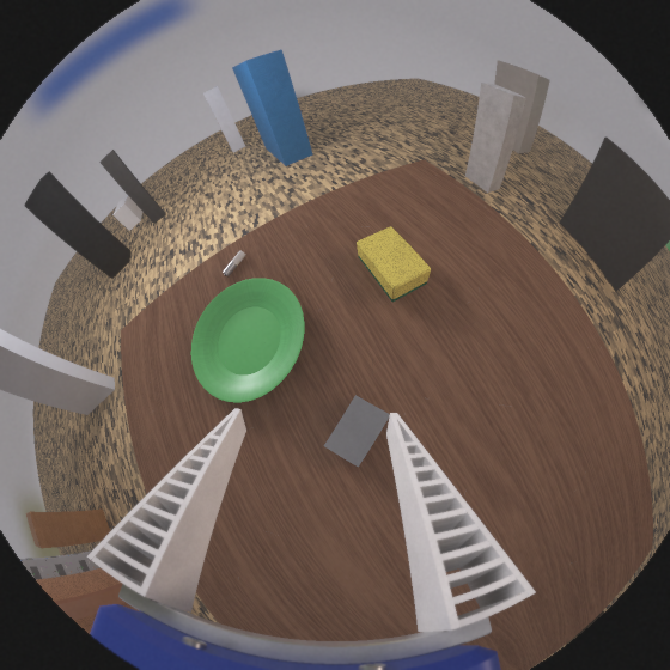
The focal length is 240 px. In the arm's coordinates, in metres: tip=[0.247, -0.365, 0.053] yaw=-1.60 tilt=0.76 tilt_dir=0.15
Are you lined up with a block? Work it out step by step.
Block: at (357, 431)
Where the gripper would land if it went straight down: (348, 424)
Offset right in the image ≈ 0.008 m
Offset up in the image ≈ -0.008 m
Image right, in the arm's axes = (cos(yaw), sin(yaw)) = (cos(-1.60), sin(-1.60)) = (-0.029, -1.000)
Image up, in the arm's axes = (-sin(yaw), cos(yaw)) = (1.000, -0.029)
Move = offset right * image right + offset up * image up = 0.008 * (-0.029, -1.000) + (-0.008) * (1.000, -0.029) = (-0.008, -0.008) m
Goal = tip + move = (0.247, -0.365) + (-0.008, -0.008) = (0.239, -0.373) m
Length of the move = sqrt((-0.008)^2 + (-0.008)^2) = 0.011 m
Lined up (within 0.02 m)? 0.011 < 0.02, so yes
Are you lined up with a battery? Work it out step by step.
Battery: at (233, 263)
Where the gripper would land if it went straight down: (348, 424)
Offset right in the image ≈ -0.195 m
Offset up in the image ≈ 0.248 m
Image right, in the arm's axes = (cos(yaw), sin(yaw)) = (cos(-1.60), sin(-1.60)) = (-0.029, -1.000)
Image up, in the arm's axes = (-sin(yaw), cos(yaw)) = (1.000, -0.029)
Move = offset right * image right + offset up * image up = -0.195 * (-0.029, -1.000) + 0.248 * (1.000, -0.029) = (0.254, 0.188) m
Goal = tip + move = (0.247, -0.365) + (0.254, 0.188) = (0.501, -0.177) m
Length of the move = sqrt(0.254^2 + 0.188^2) = 0.316 m
Lined up (within 0.02 m)? 0.316 >= 0.02, so no
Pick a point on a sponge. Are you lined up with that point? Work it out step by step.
Sponge: at (393, 263)
Where the gripper would land if it went straight down: (348, 424)
Offset right in the image ≈ 0.060 m
Offset up in the image ≈ 0.193 m
Image right, in the arm's axes = (cos(yaw), sin(yaw)) = (cos(-1.60), sin(-1.60)) = (-0.029, -1.000)
Image up, in the arm's axes = (-sin(yaw), cos(yaw)) = (1.000, -0.029)
Move = offset right * image right + offset up * image up = 0.060 * (-0.029, -1.000) + 0.193 * (1.000, -0.029) = (0.191, -0.066) m
Goal = tip + move = (0.247, -0.365) + (0.191, -0.066) = (0.438, -0.431) m
Length of the move = sqrt(0.191^2 + (-0.066)^2) = 0.202 m
Lined up (within 0.02 m)? 0.202 >= 0.02, so no
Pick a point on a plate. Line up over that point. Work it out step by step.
Plate: at (248, 340)
Where the gripper would land if it went straight down: (348, 424)
Offset right in the image ≈ -0.144 m
Offset up in the image ≈ 0.110 m
Image right, in the arm's axes = (cos(yaw), sin(yaw)) = (cos(-1.60), sin(-1.60)) = (-0.029, -1.000)
Image up, in the arm's axes = (-sin(yaw), cos(yaw)) = (1.000, -0.029)
Move = offset right * image right + offset up * image up = -0.144 * (-0.029, -1.000) + 0.110 * (1.000, -0.029) = (0.114, 0.141) m
Goal = tip + move = (0.247, -0.365) + (0.114, 0.141) = (0.361, -0.224) m
Length of the move = sqrt(0.114^2 + 0.141^2) = 0.181 m
Lined up already (within 0.02 m)? 0.181 >= 0.02, so no
